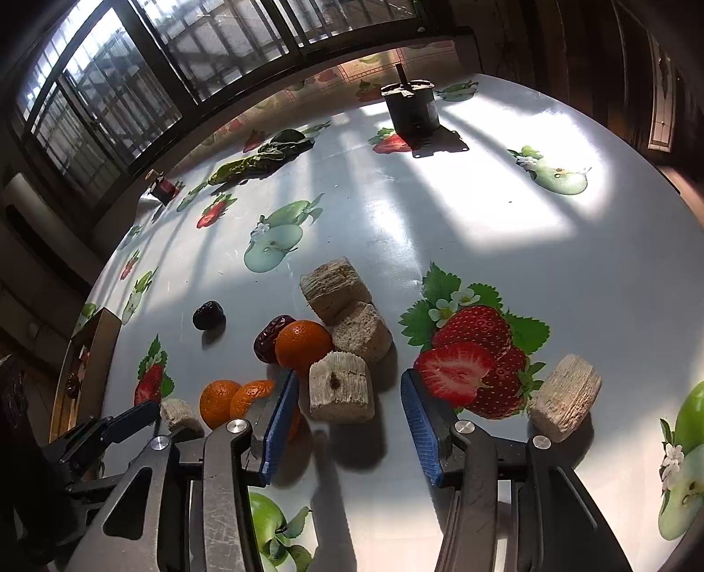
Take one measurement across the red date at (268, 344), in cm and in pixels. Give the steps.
Real span ≈ 2.9 cm
Edges: (262, 362), (281, 315)
Span in the image = √((281 - 262)² + (362 - 315)²) = 51 px
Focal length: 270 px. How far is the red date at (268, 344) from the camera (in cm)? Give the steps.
Distance from the camera = focal length · real span / span in the image = 270 · 2.9 / 51 = 15.4 cm
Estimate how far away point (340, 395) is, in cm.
10.3
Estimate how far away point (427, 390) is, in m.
0.094
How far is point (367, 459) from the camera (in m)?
0.110
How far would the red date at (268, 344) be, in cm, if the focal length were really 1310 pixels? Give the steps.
Distance from the camera = focal length · real span / span in the image = 1310 · 2.9 / 51 = 74.5 cm
